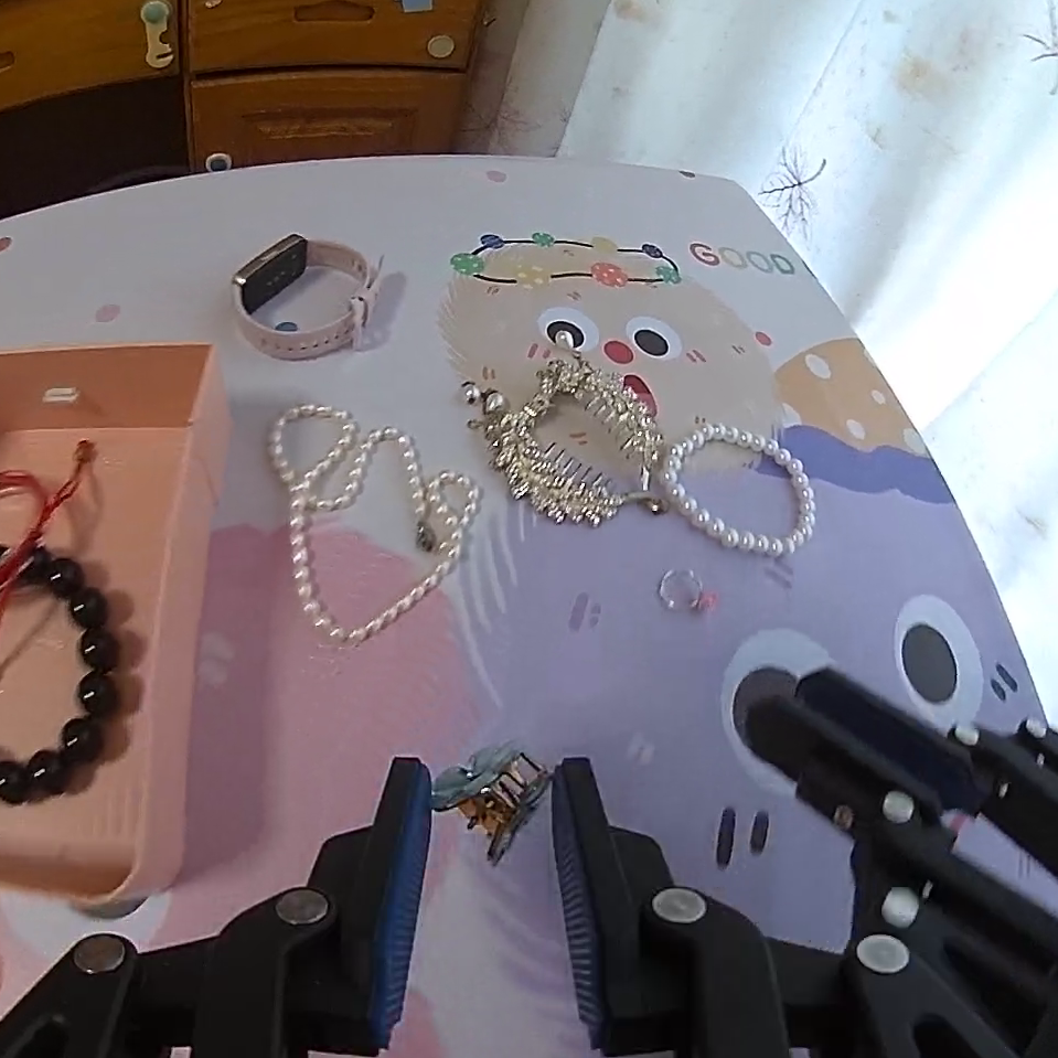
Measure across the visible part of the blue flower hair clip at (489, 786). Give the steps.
Physical size: about 1.8 cm
Endpoints: (466, 821), (516, 749)
Size in the image = sqrt((516 - 466)^2 + (821 - 749)^2) = 88 px
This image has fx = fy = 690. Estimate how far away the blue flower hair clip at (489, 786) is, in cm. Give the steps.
Distance = focal length * physical size / size in the image = 690 * 1.8 / 88 = 14.1 cm
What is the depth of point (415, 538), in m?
0.247
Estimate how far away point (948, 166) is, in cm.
26.0
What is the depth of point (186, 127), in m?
0.615
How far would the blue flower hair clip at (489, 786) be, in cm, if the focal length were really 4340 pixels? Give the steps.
Distance = focal length * physical size / size in the image = 4340 * 1.8 / 88 = 88.8 cm
